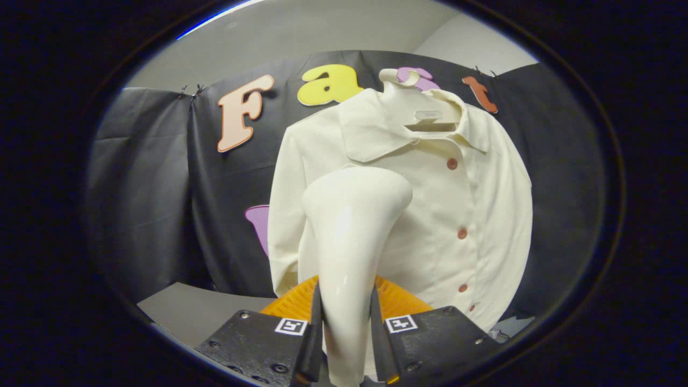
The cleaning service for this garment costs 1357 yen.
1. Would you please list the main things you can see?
Cream buttoned garment, glossy white object, gripper, colourful letters, black curtain
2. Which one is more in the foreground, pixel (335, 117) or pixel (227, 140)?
pixel (335, 117)
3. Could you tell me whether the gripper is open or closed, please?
Partly open, around a white object
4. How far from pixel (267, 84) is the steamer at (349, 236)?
0.706 metres
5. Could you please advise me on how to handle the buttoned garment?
Lift it gently by the shoulders so that the fabric doesn't crease or pull at the buttons.
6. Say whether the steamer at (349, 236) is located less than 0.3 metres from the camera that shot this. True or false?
true
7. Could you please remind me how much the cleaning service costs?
The cleaning service costs 1357 yen.
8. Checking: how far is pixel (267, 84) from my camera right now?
0.468 metres
